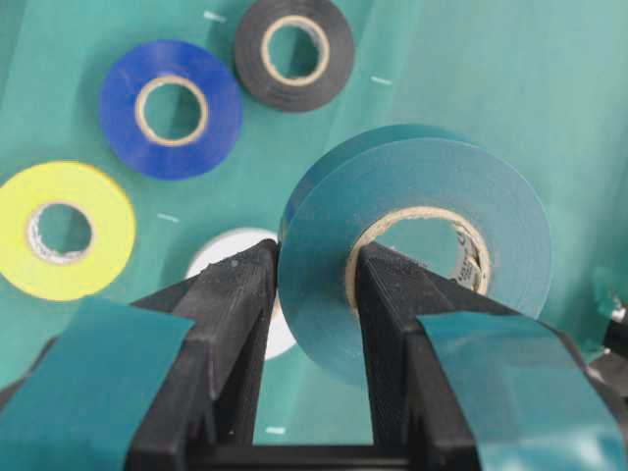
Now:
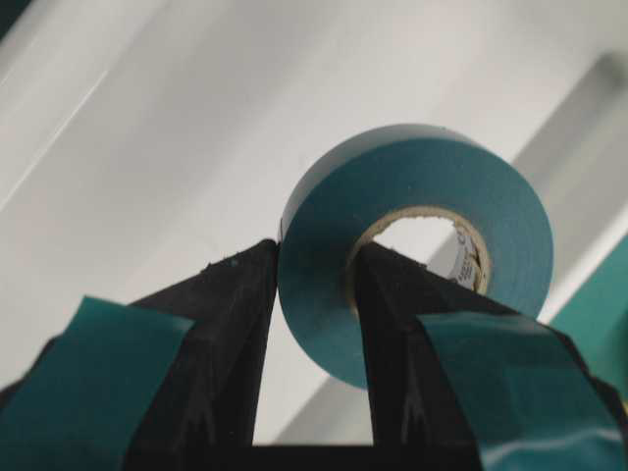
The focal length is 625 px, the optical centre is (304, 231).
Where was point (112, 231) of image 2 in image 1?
out of view
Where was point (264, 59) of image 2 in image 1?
out of view
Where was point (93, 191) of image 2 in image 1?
out of view
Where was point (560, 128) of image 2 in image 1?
out of view
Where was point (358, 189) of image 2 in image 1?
moved
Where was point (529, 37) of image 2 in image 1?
out of view
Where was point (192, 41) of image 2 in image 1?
out of view
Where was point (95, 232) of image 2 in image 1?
out of view
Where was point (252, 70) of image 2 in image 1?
out of view
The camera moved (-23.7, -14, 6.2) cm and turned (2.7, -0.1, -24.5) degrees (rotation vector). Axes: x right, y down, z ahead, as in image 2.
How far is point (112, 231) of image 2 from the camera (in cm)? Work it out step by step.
Match in image 1: out of view, so can't triangulate
Depth ≈ 25.8 cm
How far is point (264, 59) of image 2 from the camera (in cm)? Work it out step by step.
Match in image 1: out of view, so can't triangulate
Depth ≈ 25.3 cm
